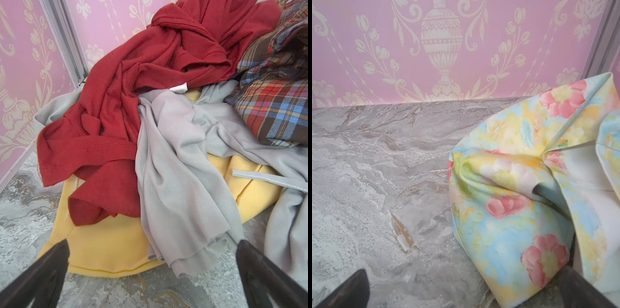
> how much left or right till im lined up with the cloth near (514,209)
Report lengths in cm.
right: 4.6 cm
> Question for the scene: gripper goes 12 cm ahead in its facing direction — is the cloth near (514,209) still beyond it?
no
